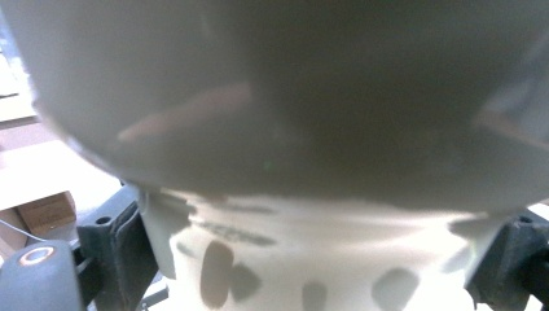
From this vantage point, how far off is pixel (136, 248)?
Around 71 millimeters
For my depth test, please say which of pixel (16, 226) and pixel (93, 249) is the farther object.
Pixel (16, 226)
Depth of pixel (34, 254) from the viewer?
Around 61 millimeters
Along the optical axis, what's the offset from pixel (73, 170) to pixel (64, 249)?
Around -1169 millimeters
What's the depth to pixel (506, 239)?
Around 63 millimeters
